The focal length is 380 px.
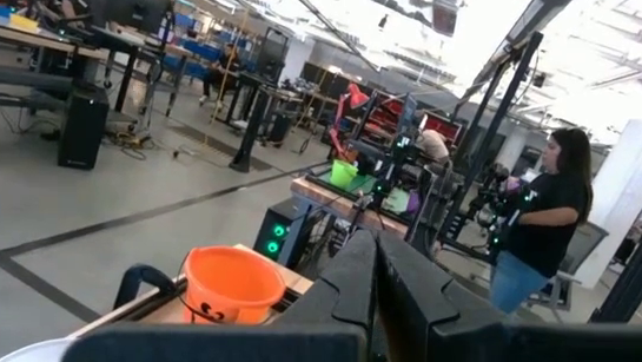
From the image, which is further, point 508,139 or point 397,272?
point 508,139

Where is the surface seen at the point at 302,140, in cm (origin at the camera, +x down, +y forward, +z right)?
(-64.7, 621.9, -29.4)

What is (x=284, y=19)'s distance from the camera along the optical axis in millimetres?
5471

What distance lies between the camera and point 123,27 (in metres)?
3.799

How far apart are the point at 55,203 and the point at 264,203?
1769 mm

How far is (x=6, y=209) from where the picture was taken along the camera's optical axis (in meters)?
2.290

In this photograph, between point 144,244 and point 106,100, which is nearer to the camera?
point 144,244

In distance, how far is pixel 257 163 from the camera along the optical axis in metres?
5.051

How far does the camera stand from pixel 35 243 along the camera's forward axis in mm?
2095

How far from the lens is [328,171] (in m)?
2.338

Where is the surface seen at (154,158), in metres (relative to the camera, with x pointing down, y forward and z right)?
(-0.223, 3.900, -1.652)

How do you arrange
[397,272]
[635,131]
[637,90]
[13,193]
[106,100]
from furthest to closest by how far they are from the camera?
1. [637,90]
2. [635,131]
3. [106,100]
4. [13,193]
5. [397,272]

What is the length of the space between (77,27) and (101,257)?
94.72 inches

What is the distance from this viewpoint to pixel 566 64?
4577mm

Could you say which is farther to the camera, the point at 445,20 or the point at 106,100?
the point at 445,20

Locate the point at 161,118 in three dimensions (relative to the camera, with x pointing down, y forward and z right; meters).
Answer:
(-0.866, 5.417, -2.197)

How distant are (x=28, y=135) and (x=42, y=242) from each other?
1.683 m

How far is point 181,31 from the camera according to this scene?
208.21 inches

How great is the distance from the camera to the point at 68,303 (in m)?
1.786

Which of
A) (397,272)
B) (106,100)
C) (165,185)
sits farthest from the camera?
(165,185)

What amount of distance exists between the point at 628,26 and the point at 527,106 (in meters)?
1.560

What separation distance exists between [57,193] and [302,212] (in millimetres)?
1784

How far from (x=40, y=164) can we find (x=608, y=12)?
5.137m
